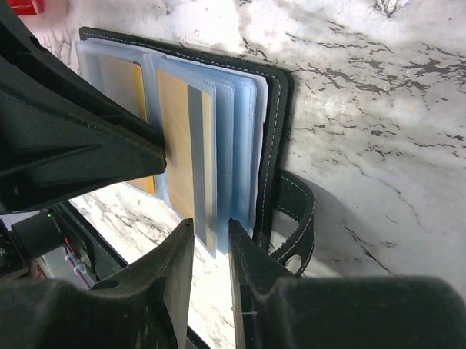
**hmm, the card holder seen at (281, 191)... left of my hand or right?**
Pretty sure it's right.

